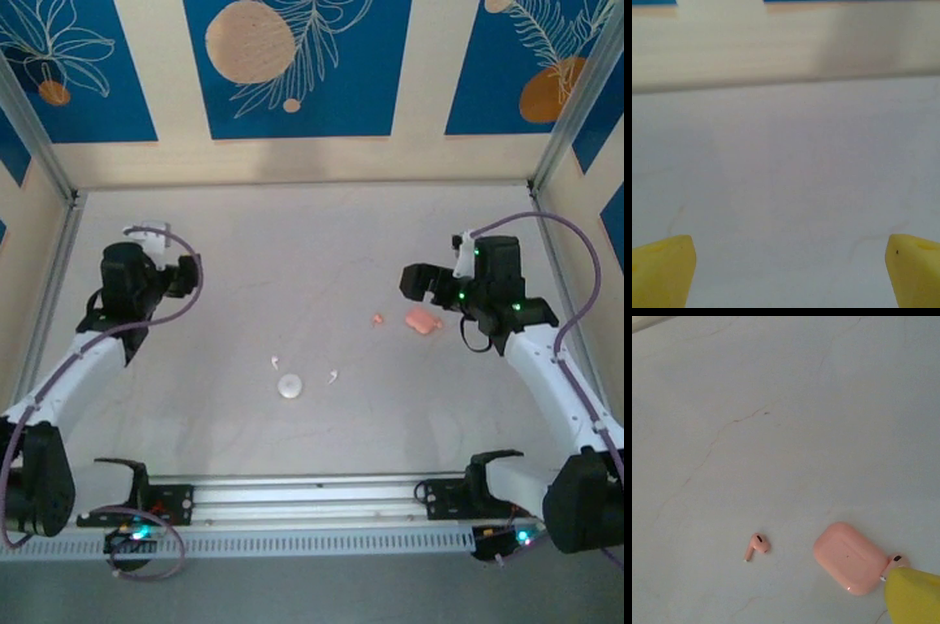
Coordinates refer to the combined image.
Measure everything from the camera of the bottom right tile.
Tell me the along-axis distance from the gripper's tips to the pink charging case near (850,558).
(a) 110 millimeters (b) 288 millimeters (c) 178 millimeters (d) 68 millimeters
(a)
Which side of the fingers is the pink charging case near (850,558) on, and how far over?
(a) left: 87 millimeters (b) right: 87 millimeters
(b)
